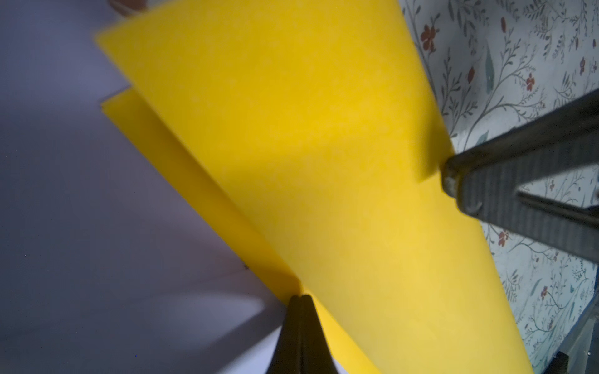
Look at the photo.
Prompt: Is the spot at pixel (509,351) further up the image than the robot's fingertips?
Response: no

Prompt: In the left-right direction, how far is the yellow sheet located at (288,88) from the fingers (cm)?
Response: left 0.3

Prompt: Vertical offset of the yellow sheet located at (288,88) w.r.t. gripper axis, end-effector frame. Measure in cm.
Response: up 8.4

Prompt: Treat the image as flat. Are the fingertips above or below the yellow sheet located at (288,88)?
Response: below

